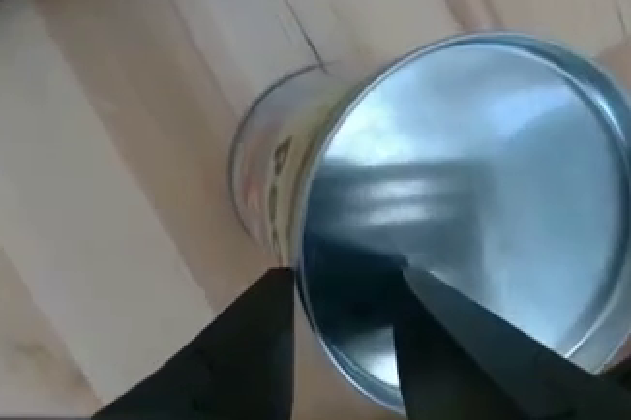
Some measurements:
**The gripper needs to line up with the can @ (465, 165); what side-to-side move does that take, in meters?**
Should be 0.02 m to the right.

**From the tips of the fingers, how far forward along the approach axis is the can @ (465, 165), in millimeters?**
About 5 mm, forward only.

